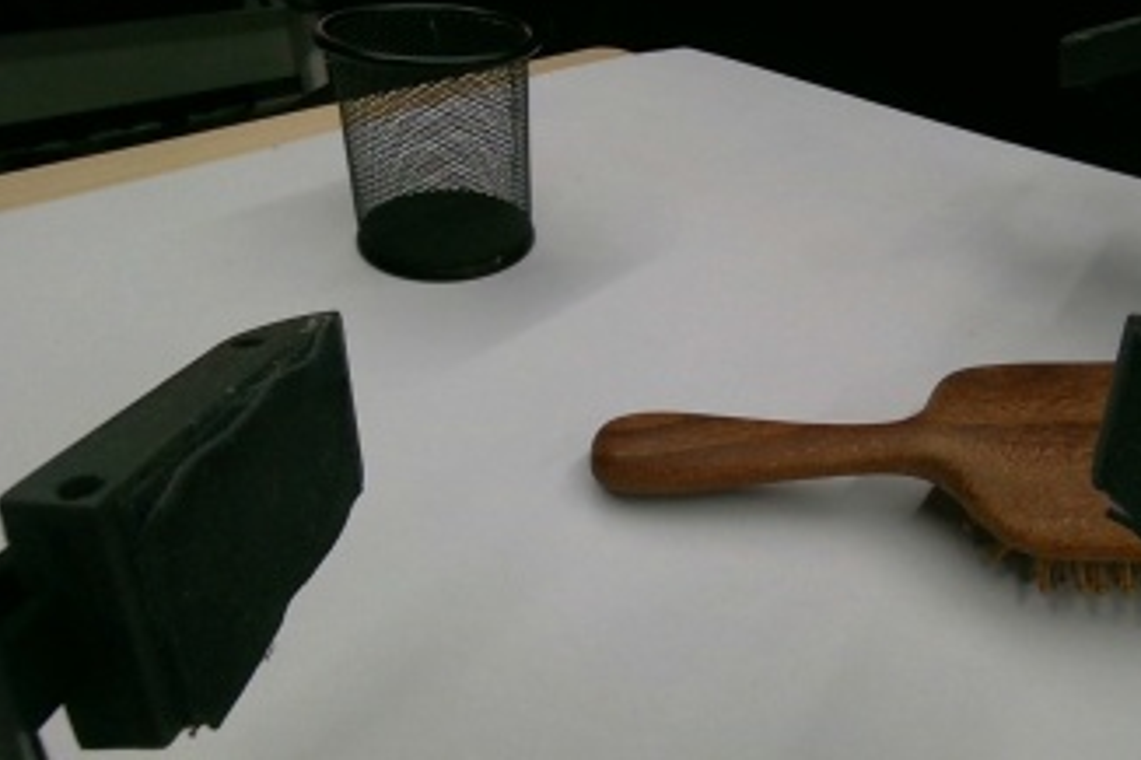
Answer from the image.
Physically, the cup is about 12.4 cm in length.
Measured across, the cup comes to 7.4 cm.
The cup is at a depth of 28.6 cm.
